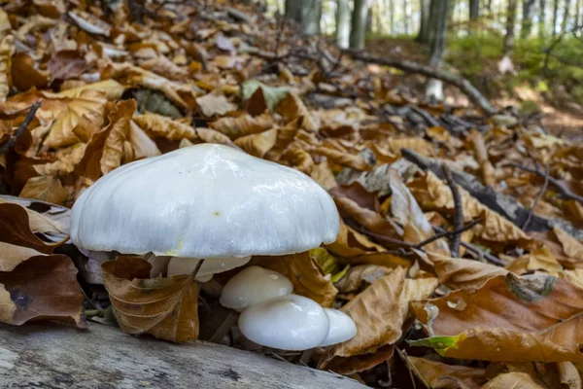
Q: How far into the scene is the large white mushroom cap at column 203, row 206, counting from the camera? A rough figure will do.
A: About 19 cm
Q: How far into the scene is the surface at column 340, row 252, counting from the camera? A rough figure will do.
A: About 29 cm
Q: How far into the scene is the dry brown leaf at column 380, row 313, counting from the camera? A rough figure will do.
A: About 25 cm
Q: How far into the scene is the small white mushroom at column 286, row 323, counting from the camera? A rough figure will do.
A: About 21 cm
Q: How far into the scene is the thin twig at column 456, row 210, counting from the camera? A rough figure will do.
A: About 33 cm
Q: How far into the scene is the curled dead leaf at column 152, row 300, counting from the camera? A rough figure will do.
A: About 21 cm
